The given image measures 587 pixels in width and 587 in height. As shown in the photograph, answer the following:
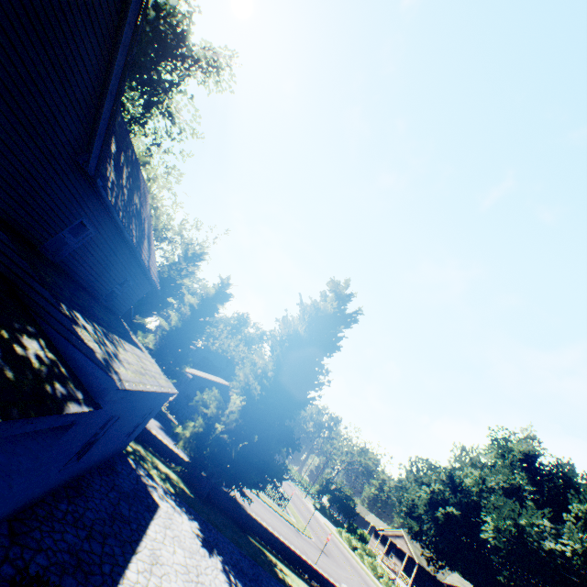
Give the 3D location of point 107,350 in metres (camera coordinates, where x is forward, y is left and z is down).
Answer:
(7.55, 4.78, 1.47)

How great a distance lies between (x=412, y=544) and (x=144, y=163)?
60603 mm

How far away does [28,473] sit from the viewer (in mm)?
5531

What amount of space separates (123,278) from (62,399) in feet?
32.9

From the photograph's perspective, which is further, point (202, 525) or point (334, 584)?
point (334, 584)

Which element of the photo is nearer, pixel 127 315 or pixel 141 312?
pixel 127 315

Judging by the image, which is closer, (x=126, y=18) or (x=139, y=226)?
(x=126, y=18)

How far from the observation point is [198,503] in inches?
604

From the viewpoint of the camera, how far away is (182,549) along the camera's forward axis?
33.7ft

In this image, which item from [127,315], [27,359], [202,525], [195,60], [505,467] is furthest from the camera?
[127,315]

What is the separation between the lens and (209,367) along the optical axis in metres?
46.9

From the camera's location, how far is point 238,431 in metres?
16.6

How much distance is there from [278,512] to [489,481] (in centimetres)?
2429

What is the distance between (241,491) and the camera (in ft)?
56.9

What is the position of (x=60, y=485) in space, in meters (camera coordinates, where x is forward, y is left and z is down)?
(8.21, 6.53, 5.38)

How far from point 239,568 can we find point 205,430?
20.2 ft

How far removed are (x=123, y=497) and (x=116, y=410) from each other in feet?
17.2

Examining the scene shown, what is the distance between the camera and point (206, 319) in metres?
36.8

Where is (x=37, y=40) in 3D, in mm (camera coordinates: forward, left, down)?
(5516, 4818, -4749)

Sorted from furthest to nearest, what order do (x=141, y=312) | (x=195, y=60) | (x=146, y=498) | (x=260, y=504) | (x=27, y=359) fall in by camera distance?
(x=141, y=312) → (x=260, y=504) → (x=195, y=60) → (x=146, y=498) → (x=27, y=359)

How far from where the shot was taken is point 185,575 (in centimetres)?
916

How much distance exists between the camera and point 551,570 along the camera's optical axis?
24.6 m

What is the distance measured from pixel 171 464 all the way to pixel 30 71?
60.6ft
